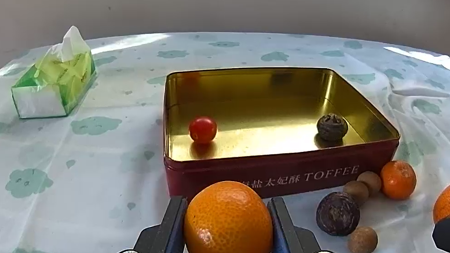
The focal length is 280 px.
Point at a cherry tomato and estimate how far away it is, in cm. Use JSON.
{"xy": [202, 129], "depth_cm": 29.8}
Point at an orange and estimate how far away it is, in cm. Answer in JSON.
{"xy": [228, 226], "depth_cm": 9.5}
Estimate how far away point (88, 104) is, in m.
0.38
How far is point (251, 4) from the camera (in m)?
0.74
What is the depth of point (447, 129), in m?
0.35
